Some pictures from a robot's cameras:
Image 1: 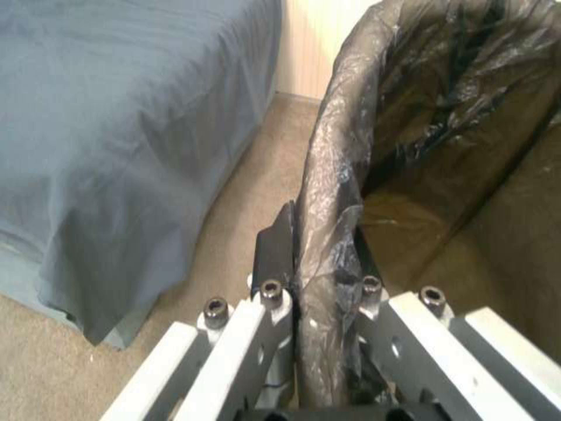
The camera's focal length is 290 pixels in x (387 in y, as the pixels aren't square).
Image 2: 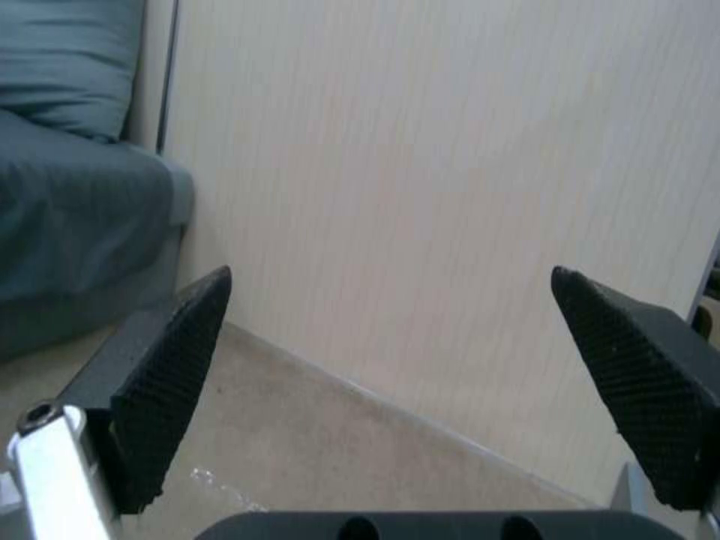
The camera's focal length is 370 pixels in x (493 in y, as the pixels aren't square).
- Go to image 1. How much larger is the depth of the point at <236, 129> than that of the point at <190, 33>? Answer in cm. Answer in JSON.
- {"result_cm": 9.9}
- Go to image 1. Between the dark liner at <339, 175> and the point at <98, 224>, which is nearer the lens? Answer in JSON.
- {"result": "dark liner at <339, 175>"}
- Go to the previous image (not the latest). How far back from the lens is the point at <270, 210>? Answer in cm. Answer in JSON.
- {"result_cm": 69.3}
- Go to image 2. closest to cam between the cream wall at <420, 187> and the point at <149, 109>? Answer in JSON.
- {"result": "cream wall at <420, 187>"}
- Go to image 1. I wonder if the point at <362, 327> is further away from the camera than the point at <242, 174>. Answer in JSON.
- {"result": false}
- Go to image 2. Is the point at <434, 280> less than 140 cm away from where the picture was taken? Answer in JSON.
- {"result": true}
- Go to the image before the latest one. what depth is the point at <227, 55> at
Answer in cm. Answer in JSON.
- {"result_cm": 52.7}
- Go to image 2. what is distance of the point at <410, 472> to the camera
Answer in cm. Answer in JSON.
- {"result_cm": 81.8}
